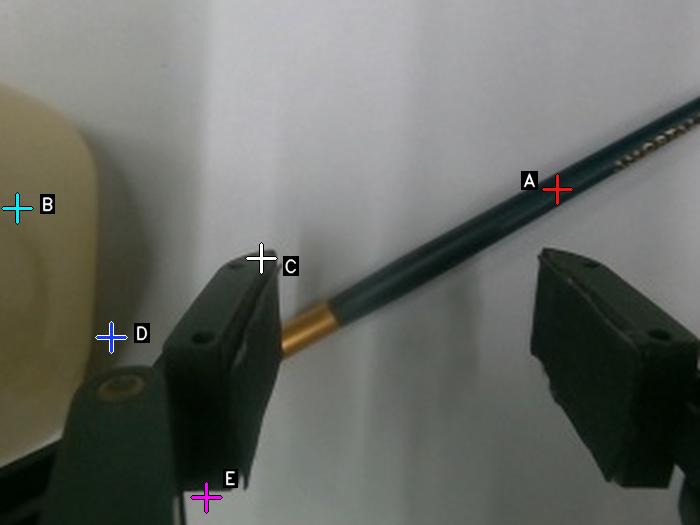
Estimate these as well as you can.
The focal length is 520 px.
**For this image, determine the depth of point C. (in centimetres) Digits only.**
9.5

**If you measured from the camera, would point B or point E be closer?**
point B

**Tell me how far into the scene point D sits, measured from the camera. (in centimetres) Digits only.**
13.1

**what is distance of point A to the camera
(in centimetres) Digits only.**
11.7

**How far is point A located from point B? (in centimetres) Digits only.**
11.2

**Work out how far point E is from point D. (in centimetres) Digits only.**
4.7

